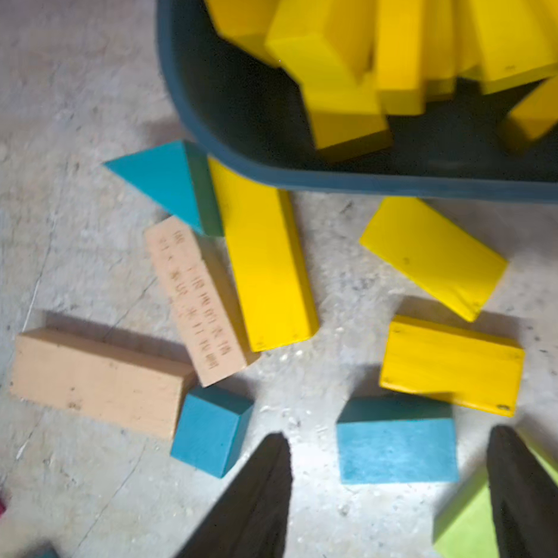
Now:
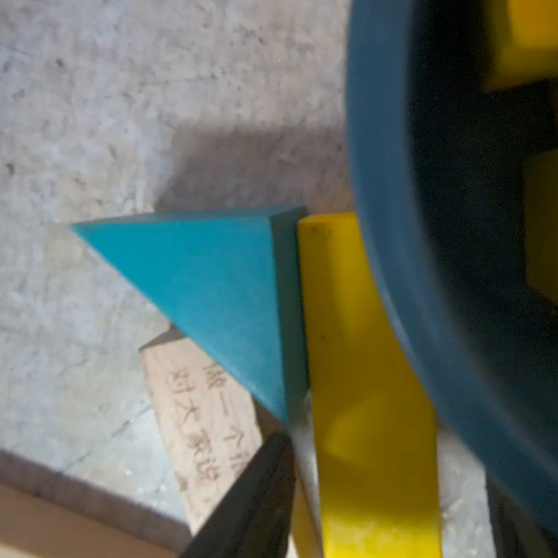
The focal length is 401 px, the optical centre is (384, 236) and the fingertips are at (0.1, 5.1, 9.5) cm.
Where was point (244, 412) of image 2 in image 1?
[195, 253]
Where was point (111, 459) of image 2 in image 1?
[139, 313]
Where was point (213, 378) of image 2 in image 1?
[178, 238]
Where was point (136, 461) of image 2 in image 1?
[153, 311]
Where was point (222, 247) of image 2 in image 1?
[165, 157]
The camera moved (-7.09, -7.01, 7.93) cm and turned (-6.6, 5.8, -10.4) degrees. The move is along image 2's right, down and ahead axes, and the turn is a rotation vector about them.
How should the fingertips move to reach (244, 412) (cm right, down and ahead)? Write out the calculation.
In image 1: (195, 253)
Lens distortion: small
With the camera's turn undone = (195, 253) rotated by (6.6, -5.8, 10.4) degrees = (146, 166)
Parallax in y = 166 - 412 = -246 px
Pixels from centre = 166 - 236 = -70 px
Depth = (focal length * move down - pixels from centre * move ahead) / parallax = (401 * (-7.01) - (-70) * 7.93) / (-246) = (-2811.01 - (-555.1)) / (-246) = -2255.91 / (-246) = 9.2 cm
Right of the camera ≈ -3.2 cm
Down from the camera ≈ 3.8 cm
From the fingertips = (right, down, depth) - fingertips = (-3.2, 3.8, 9.2) - (0.1, 5.1, 9.5) = (-3.3, -1.3, -0.3) cm
Between the fingers? maybe
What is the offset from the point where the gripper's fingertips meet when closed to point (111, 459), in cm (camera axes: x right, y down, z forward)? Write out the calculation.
In image 1: (139, 313)
Lens distortion: small
With the camera's turn undone = (139, 313) rotated by (6.6, -5.8, 10.4) degrees = (76, 218)
Parallax in y = 218 - 459 = -241 px
Pixels from centre = 218 - 236 = -18 px
Depth = (focal length * move down - pixels from centre * move ahead) / parallax = (401 * (-7.01) - (-18) * 7.93) / (-241) = (-2811.01 - (-142.74)) / (-241) = -2668.27 / (-241) = 11.1 cm
Right of the camera ≈ -7.6 cm
Down from the camera ≈ 5.8 cm
From the fingertips = (right, down, depth) - fingertips = (-7.6, 5.8, 11.1) - (0.1, 5.1, 9.5) = (-7.7, 0.7, 1.6) cm
Between the fingers? no
